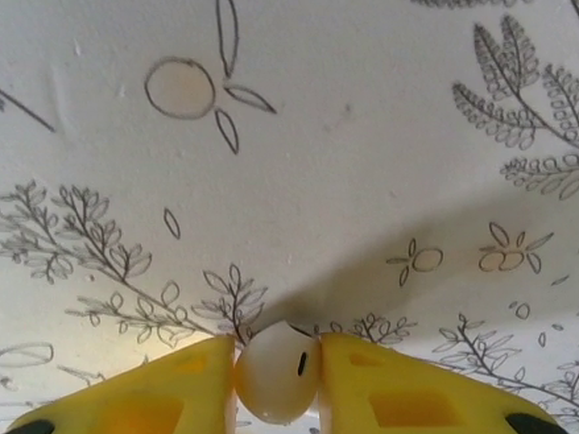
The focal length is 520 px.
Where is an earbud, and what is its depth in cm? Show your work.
Position in the image: (269, 381)
Edge pixels: (254, 416), (302, 332)
Size in pixels = √((302 - 254)² + (416 - 332)²) = 97 px
True size ≈ 1.6 cm
Depth = focal length × true size / size in pixels = 520 × 1.6 / 97 = 8.6 cm
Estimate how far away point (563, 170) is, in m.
0.080
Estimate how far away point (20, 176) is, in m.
0.065
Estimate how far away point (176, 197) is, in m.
0.071
